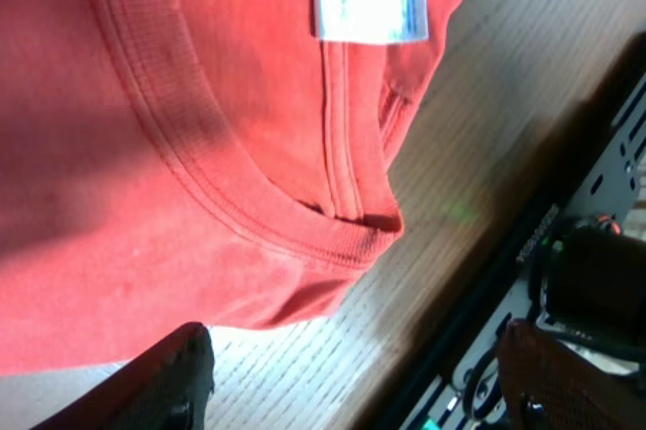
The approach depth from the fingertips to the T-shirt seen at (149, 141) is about 0.06 m.
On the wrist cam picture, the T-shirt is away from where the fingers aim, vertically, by 0.02 m up.
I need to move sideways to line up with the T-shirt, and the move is 0.06 m to the left.
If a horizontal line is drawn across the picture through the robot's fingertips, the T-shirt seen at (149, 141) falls above it.
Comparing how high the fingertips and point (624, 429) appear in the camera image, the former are higher.
